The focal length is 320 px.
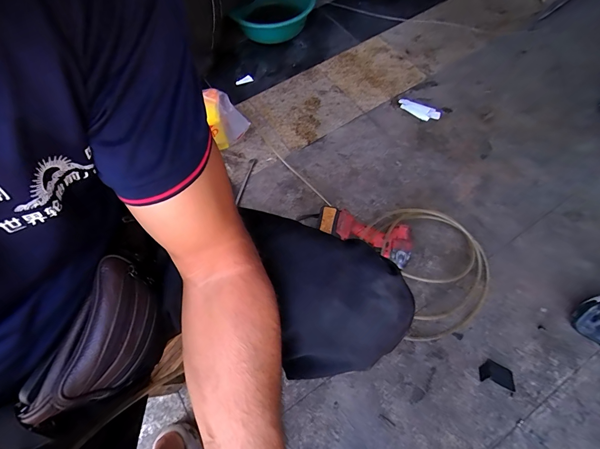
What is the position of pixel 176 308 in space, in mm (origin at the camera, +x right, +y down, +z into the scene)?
(-158, 107, 403)

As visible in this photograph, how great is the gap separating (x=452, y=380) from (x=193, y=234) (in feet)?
2.436

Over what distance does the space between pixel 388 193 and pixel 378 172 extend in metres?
0.083

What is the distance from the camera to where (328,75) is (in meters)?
1.146

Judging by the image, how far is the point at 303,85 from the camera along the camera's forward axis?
114.4 cm

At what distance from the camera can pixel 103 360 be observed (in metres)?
0.322

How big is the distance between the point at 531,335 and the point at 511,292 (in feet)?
0.354

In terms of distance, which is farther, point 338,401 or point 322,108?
point 322,108

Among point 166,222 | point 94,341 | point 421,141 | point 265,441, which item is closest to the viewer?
point 166,222

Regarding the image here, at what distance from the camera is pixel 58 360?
0.311 metres

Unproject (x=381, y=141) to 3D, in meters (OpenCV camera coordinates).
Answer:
(0.265, -0.271, 1.032)

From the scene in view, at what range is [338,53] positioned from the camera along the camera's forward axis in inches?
47.30

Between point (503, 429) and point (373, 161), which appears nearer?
point (503, 429)

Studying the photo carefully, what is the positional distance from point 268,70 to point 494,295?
1.047 metres

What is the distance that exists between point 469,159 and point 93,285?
103.2 cm

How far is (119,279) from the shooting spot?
338mm

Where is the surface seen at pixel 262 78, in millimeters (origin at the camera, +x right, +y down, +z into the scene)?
(-138, -544, 1172)

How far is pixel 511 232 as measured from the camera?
895 millimetres

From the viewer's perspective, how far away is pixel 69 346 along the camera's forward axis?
12.33 inches

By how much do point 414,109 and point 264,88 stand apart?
1.763 ft

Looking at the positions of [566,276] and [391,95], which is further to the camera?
[391,95]

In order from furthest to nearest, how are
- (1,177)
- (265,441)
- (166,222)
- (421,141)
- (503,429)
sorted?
(421,141), (503,429), (265,441), (166,222), (1,177)

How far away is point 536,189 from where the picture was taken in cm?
94.4
